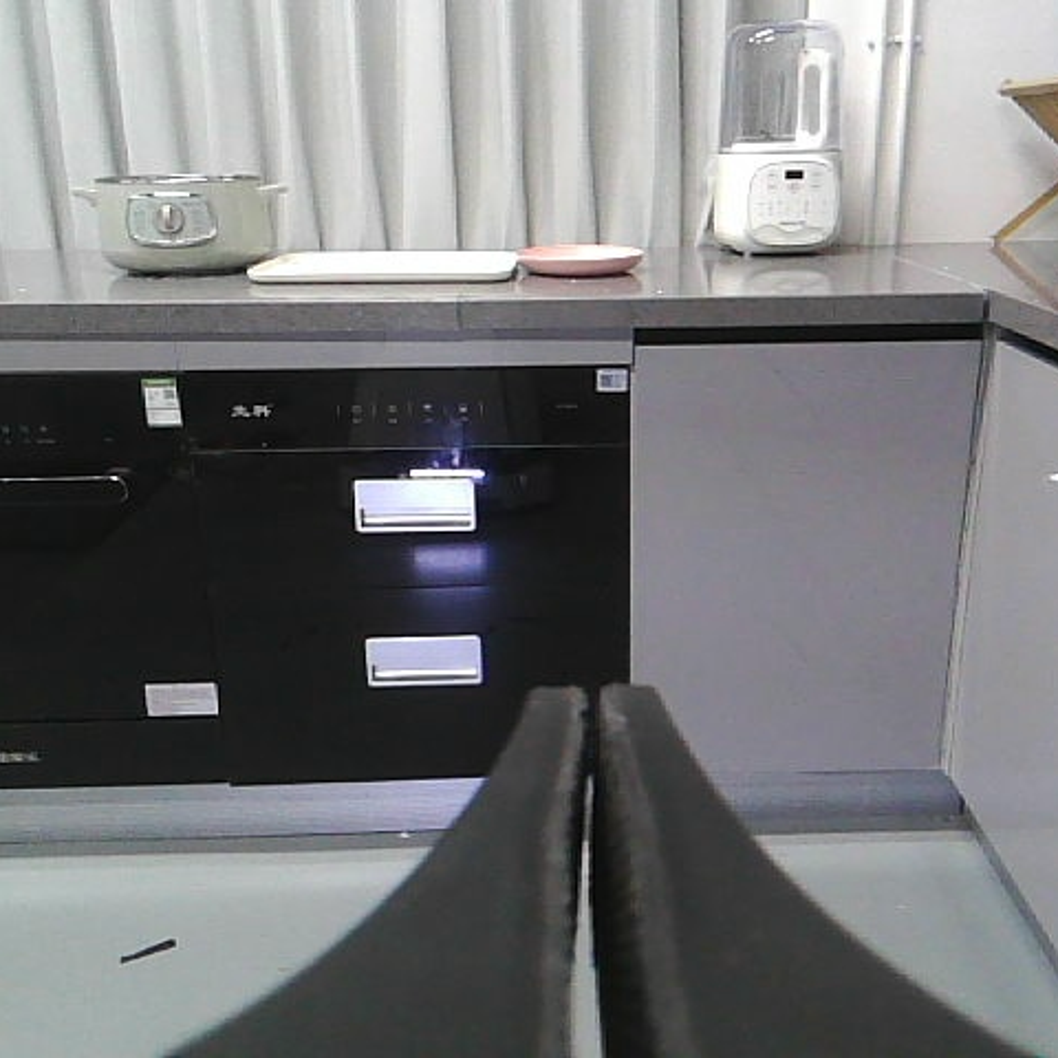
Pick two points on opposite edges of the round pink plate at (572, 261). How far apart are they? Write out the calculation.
Physical size ~ 17.5 cm
Endpoints: (519, 261), (638, 261)
Size in the image = 638 - 519 = 119 px
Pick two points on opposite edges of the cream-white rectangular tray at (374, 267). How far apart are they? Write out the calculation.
Physical size ~ 38.9 cm
Endpoints: (250, 267), (514, 267)
Size in the image = 514 - 250 = 264 px
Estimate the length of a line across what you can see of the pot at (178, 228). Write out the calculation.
Physical size ~ 13.6 cm
Endpoints: (178, 175), (178, 272)
Size in the image = 272 - 175 = 97 px
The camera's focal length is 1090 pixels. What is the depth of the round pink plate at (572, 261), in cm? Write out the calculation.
Depth = focal length * physical size / size in the image = 1090 * 17.5 / 119 = 160.3 cm
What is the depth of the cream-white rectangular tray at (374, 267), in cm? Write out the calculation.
Depth = focal length * physical size / size in the image = 1090 * 38.9 / 264 = 160.6 cm
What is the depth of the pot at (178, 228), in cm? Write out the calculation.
Depth = focal length * physical size / size in the image = 1090 * 13.6 / 97 = 152.8 cm
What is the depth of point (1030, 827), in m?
1.34
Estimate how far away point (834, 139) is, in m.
1.80
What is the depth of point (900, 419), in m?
1.48
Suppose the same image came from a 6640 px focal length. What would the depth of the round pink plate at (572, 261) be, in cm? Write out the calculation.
Depth = focal length * physical size / size in the image = 6640 * 17.5 / 119 = 976.5 cm
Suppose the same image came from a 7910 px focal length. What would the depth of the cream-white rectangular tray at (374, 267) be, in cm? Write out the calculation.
Depth = focal length * physical size / size in the image = 7910 * 38.9 / 264 = 1165.5 cm
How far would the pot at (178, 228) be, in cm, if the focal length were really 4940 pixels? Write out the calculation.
Depth = focal length * physical size / size in the image = 4940 * 13.6 / 97 = 692.6 cm
